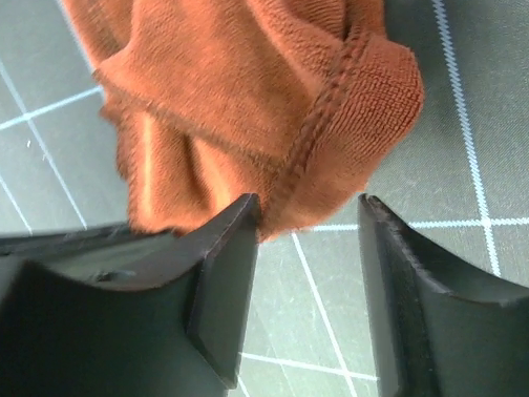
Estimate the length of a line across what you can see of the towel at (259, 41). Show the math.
Actual size ≈ 11.5 cm
Endpoints: (100, 84), (382, 9)
Apparent size = √((382 - 100)² + (84 - 9)²) = 292 px
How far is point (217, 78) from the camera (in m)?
0.15
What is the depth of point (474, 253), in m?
0.19
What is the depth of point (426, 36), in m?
0.16
